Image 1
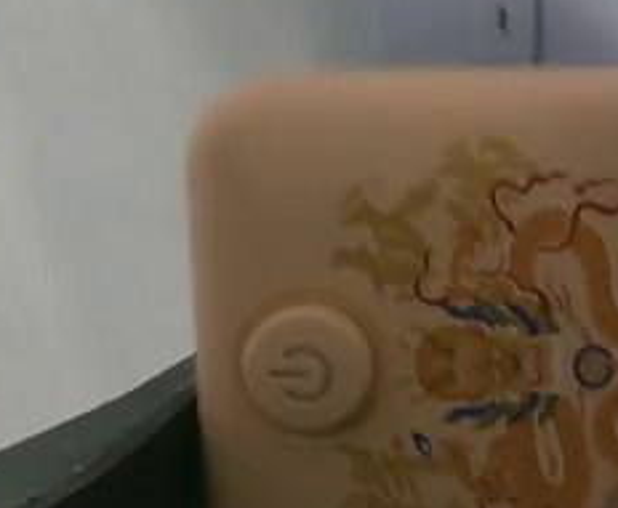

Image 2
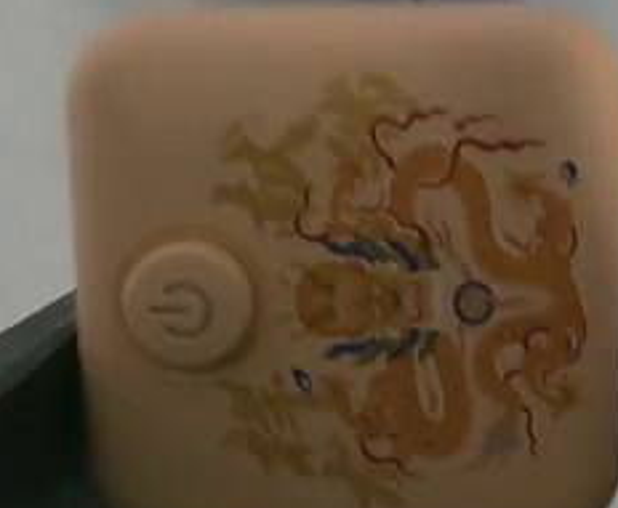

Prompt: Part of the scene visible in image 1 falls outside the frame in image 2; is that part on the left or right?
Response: Left

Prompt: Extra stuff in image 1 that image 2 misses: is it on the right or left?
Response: Left

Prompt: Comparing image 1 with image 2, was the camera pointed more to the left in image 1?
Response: Yes

